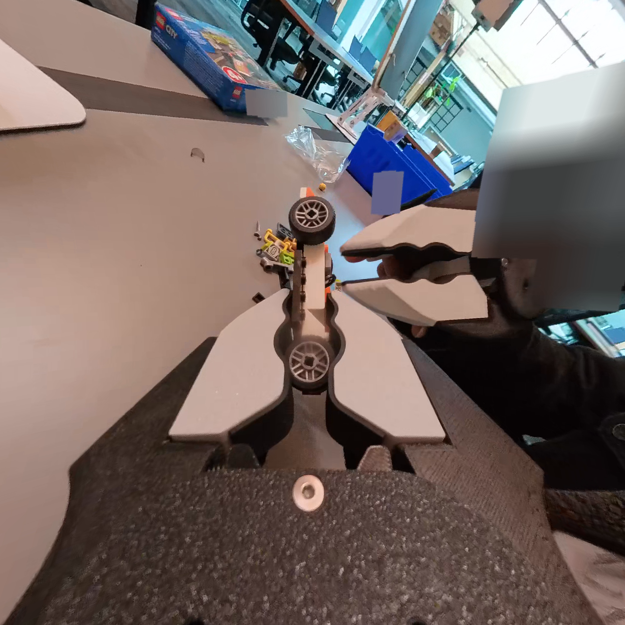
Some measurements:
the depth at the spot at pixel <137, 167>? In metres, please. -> 0.231 meters
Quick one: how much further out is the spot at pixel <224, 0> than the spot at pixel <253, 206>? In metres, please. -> 4.089 meters
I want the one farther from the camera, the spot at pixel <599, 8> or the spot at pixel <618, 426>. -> The spot at pixel <599, 8>
